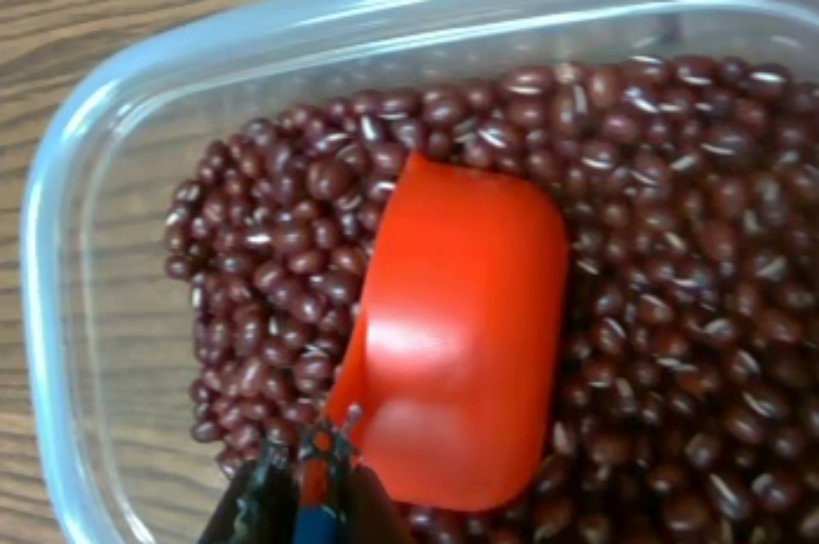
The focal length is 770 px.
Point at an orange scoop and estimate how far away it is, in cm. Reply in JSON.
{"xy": [447, 369], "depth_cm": 12.3}
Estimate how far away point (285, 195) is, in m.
0.155
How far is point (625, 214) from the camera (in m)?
0.132
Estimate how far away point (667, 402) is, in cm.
12.9
